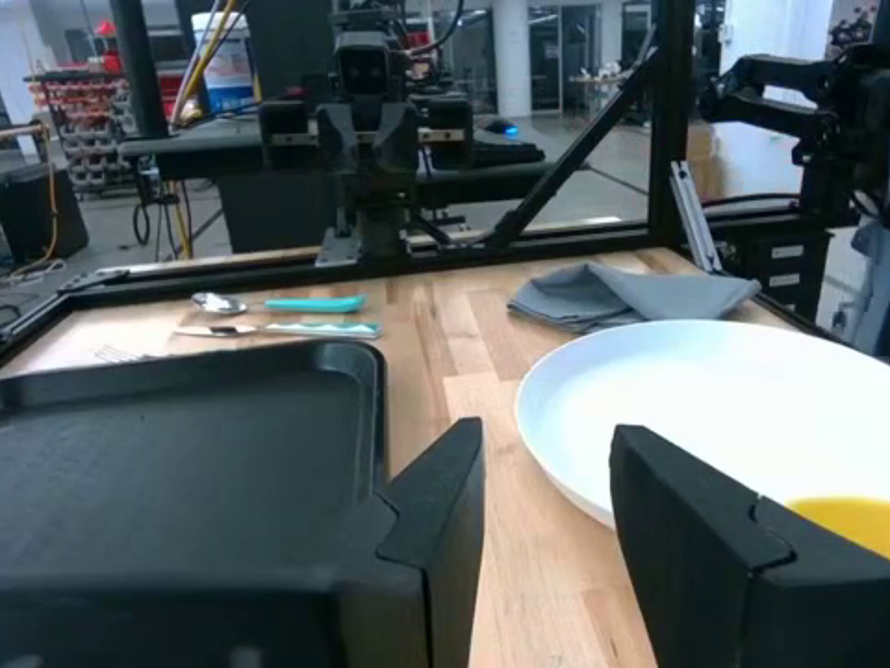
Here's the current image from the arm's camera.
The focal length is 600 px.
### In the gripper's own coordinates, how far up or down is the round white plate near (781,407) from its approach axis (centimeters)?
12.0 down

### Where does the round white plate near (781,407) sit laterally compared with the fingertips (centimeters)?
17.8 right

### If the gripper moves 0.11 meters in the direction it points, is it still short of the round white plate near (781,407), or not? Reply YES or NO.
YES.

